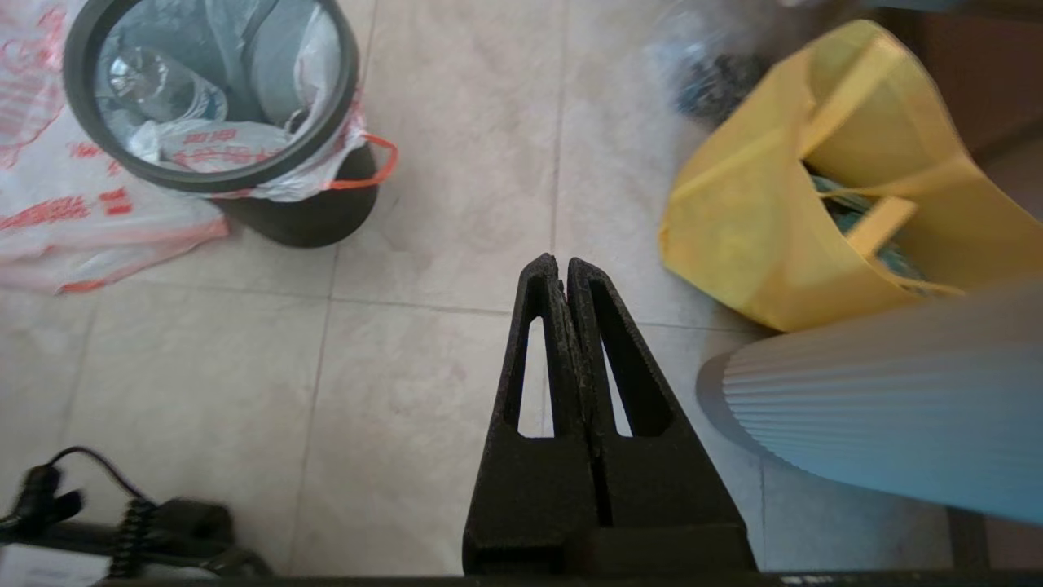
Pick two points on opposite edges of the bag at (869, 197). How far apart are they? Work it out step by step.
Physical size: about 29.2 cm
Edge pixels: (727, 305), (956, 133)
Size in pixels = sqrt((956 - 727)^2 + (305 - 133)^2) = 286 px
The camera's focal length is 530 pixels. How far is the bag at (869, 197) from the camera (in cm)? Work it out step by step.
Depth = focal length * physical size / size in pixels = 530 * 29.2 / 286 = 54.1 cm
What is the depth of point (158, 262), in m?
0.708
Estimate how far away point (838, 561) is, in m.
0.694
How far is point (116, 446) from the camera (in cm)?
66.0
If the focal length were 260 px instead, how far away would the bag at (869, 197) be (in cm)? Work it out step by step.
Depth = focal length * physical size / size in pixels = 260 * 29.2 / 286 = 26.5 cm
